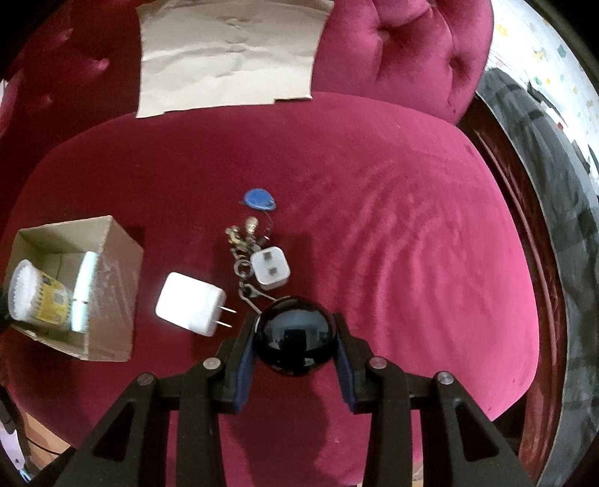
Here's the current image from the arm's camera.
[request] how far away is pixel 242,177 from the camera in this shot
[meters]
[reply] Around 0.248 m.
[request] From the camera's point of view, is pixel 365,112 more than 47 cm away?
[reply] no
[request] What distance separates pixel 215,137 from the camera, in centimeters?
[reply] Close to 26.9 cm.
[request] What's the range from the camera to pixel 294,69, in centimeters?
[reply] Somewhere near 30.0 cm.
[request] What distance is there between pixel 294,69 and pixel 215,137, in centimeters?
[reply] Roughly 19.9 cm.
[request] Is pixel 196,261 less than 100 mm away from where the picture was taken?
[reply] no
